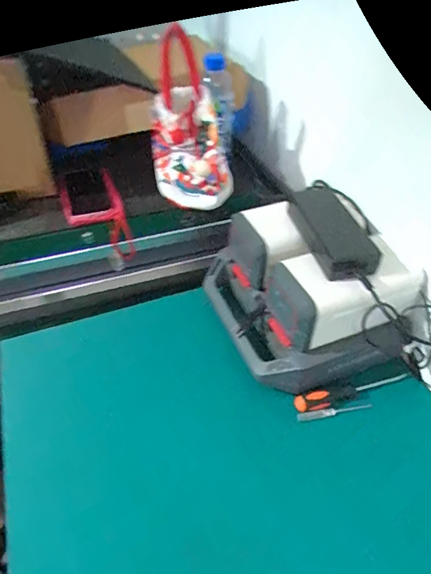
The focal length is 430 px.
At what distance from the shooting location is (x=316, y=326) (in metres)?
0.578

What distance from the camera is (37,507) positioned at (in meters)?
0.705

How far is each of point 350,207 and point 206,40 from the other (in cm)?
71.8

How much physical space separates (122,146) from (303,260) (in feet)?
1.490

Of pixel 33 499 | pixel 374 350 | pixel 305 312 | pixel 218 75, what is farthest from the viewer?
pixel 218 75

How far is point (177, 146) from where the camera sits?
729 mm

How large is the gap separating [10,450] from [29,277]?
0.283 meters

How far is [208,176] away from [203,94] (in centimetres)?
13.6

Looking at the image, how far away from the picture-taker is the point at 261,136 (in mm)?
954

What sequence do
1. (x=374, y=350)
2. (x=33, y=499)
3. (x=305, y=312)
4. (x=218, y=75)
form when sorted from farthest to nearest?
(x=218, y=75) > (x=33, y=499) > (x=374, y=350) > (x=305, y=312)

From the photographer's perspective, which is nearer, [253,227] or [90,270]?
[253,227]

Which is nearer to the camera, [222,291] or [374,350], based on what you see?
[374,350]

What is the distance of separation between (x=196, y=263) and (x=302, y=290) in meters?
0.351

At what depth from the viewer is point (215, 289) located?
754 millimetres

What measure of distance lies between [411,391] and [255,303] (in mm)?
262

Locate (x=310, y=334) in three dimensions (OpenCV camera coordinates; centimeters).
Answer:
(12.5, 6.3, 56.4)

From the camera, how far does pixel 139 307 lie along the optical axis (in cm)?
76.5

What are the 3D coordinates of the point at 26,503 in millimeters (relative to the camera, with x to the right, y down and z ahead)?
(-309, 355, 698)

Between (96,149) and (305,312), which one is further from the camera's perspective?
(96,149)

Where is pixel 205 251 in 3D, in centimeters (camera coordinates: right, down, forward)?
(-2.1, -7.0, 85.0)

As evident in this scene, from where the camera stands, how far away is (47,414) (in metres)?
0.709

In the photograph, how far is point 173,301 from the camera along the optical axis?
0.777m

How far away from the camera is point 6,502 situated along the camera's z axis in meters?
0.684
